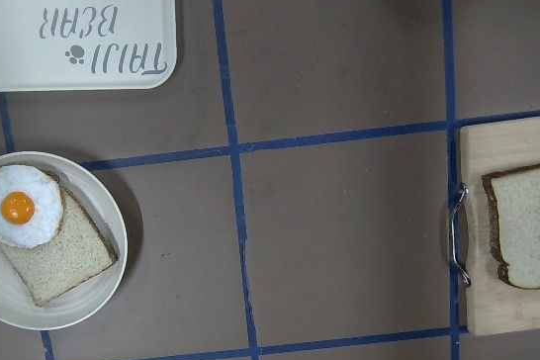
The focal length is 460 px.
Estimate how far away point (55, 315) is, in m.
0.53
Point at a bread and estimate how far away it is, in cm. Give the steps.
Position in the image: (512, 190)
Endpoints: (510, 170), (510, 284)
Apparent size = 284 − 170 = 114 px
Actual size ≈ 12.4 cm
Depth = focal length × actual size ÷ apparent size = 460 × 12.4 ÷ 114 = 50.0 cm
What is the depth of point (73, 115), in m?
0.50
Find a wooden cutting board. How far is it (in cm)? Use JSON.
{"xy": [501, 308], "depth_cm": 52.0}
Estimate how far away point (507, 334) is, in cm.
54.0
